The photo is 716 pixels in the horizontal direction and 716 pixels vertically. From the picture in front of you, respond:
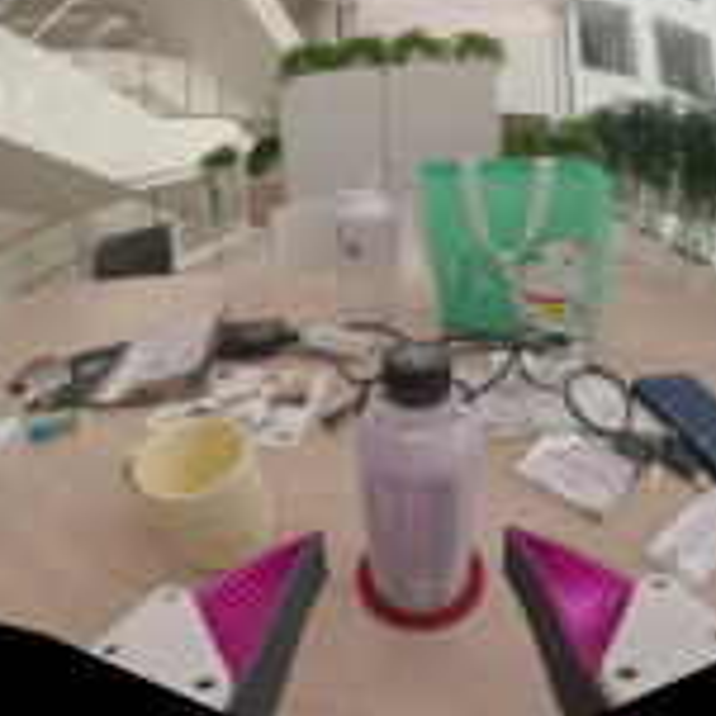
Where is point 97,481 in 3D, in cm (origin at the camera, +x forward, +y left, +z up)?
(36.7, 28.9, -12.6)

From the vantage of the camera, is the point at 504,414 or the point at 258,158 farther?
the point at 258,158

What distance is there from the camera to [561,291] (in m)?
0.506

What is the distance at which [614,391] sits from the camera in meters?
0.430

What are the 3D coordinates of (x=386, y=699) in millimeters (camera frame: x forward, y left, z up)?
(177, -8, -196)

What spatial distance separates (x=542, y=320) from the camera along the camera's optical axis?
1.746ft

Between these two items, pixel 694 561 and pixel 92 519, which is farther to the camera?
pixel 92 519

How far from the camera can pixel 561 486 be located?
305 millimetres

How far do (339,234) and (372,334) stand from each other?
154mm

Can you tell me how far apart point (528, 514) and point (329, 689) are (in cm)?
20.4

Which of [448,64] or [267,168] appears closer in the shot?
[448,64]

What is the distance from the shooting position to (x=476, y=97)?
7.744 ft

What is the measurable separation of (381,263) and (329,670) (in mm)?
517

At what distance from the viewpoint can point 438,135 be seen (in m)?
2.551

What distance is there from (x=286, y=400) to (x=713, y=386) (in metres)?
0.578

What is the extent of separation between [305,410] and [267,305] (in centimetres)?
39.6

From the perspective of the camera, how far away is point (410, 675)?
0.190 m

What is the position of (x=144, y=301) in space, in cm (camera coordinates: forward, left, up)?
(95.0, 55.0, 14.8)

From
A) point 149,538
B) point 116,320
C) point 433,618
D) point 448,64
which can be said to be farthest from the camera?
point 448,64

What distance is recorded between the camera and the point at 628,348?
532 millimetres

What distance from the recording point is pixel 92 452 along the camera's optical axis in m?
0.412

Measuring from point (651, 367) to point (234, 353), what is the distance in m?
0.606

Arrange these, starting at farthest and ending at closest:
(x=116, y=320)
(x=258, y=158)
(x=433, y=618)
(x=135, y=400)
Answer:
(x=258, y=158) > (x=116, y=320) > (x=135, y=400) > (x=433, y=618)
